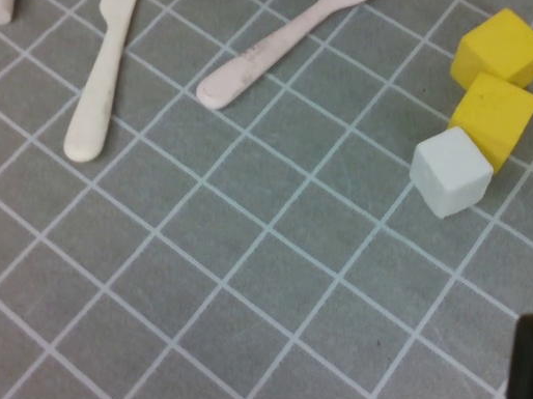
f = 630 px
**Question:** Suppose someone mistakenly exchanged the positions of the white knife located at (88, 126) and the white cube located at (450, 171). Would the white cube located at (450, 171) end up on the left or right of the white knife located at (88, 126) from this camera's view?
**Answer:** left

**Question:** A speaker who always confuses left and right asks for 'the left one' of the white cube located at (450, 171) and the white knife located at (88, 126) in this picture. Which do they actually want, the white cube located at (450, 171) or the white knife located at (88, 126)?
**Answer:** the white cube

